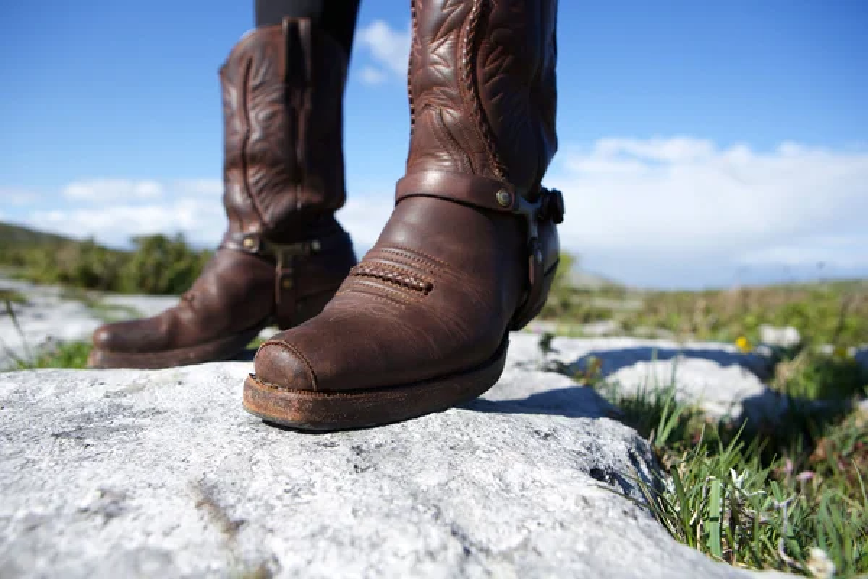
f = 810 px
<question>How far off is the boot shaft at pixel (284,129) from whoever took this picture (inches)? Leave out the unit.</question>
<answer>32.3</answer>
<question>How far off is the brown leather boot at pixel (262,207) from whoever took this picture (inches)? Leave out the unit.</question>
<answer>32.2</answer>
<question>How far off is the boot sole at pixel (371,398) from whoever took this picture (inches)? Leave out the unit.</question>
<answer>20.9</answer>
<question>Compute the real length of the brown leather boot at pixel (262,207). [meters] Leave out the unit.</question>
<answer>0.350</answer>
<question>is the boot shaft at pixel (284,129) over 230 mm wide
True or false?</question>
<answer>false</answer>
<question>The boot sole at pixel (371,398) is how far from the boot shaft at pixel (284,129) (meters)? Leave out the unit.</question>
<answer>0.387</answer>
